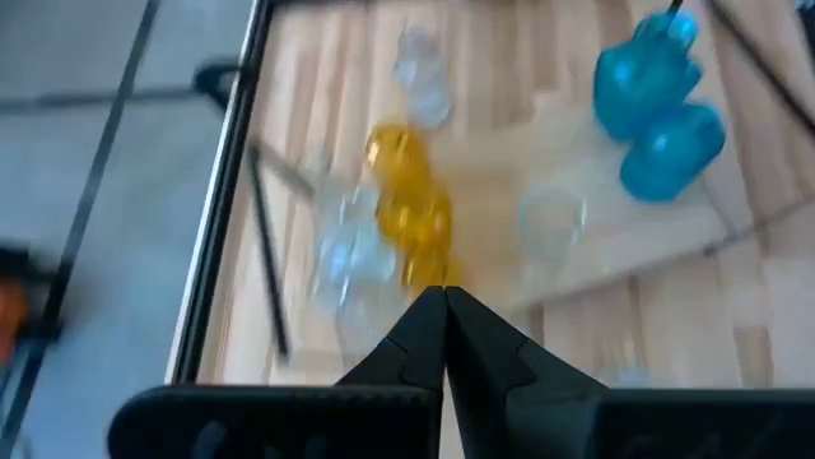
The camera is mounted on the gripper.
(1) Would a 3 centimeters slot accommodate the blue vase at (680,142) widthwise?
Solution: No
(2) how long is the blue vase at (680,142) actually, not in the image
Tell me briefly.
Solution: The estimate for the length of the blue vase at (680,142) is 10.5 centimeters.
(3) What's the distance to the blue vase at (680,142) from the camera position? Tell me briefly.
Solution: From the viewpoint of this photo, the blue vase at (680,142) is 34.9 centimeters away.
